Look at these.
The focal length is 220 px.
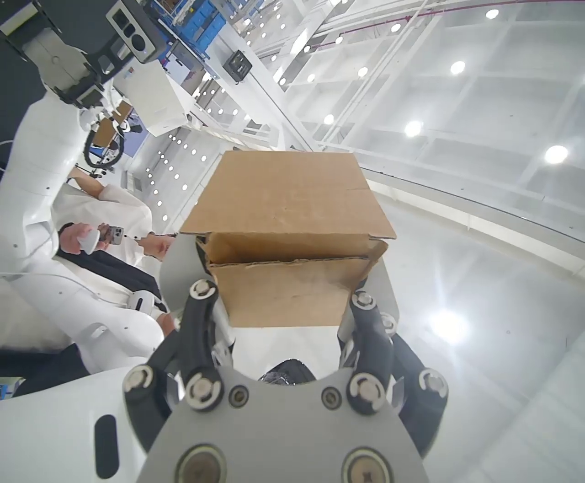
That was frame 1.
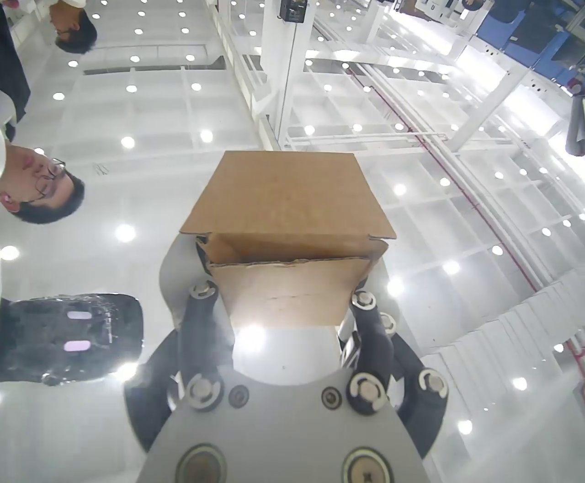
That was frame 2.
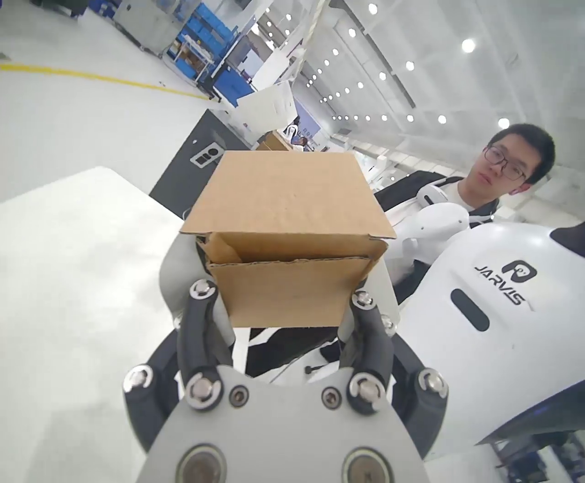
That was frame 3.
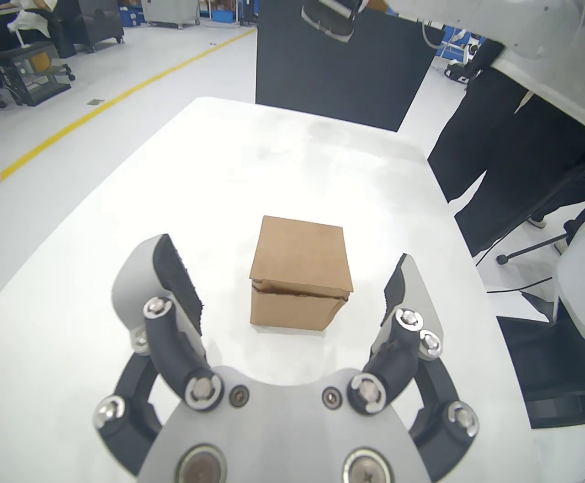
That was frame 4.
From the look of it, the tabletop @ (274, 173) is 1.3 feet from the camera.
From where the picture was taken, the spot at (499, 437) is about 0.6 feet away.
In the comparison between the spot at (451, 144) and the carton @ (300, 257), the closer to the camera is the carton @ (300, 257).
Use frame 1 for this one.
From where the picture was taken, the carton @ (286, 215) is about 0.3 feet away.
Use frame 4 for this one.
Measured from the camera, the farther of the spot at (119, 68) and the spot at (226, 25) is the spot at (226, 25).
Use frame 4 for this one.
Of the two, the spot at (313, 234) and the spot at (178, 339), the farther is the spot at (313, 234).
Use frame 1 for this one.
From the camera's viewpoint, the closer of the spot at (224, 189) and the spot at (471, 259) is the spot at (224, 189).
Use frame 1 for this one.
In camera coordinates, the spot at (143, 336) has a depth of 1.4 feet.
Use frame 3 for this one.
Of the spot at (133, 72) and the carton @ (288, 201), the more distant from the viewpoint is the spot at (133, 72).
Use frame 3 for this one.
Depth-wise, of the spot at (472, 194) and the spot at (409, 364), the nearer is the spot at (409, 364).
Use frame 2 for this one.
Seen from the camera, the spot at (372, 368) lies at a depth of 0.2 feet.
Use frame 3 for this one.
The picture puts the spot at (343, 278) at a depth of 0.3 feet.
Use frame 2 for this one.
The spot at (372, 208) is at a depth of 0.3 feet.
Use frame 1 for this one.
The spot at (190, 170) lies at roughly 24.9 feet from the camera.
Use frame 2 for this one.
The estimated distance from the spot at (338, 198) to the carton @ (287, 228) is 0.1 feet.
